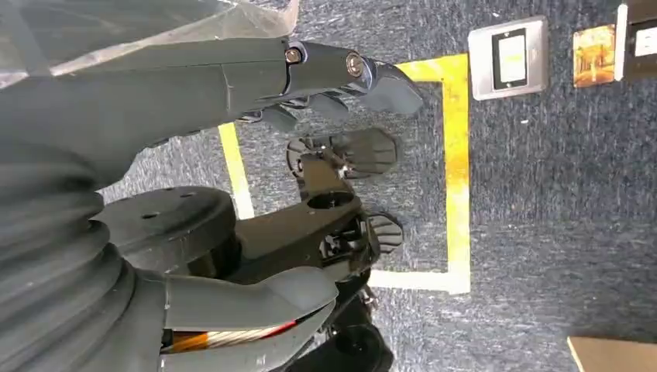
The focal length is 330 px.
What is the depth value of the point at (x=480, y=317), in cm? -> approx. 71.3 centimeters
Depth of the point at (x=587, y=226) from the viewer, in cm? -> approx. 59.3 centimeters
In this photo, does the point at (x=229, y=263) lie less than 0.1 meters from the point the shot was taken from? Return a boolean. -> false
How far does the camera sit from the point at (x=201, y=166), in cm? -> approx. 81.1 centimeters
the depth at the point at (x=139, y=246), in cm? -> approx. 16.7 centimeters
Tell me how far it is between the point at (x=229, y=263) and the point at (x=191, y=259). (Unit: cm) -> approx. 3.1 centimeters
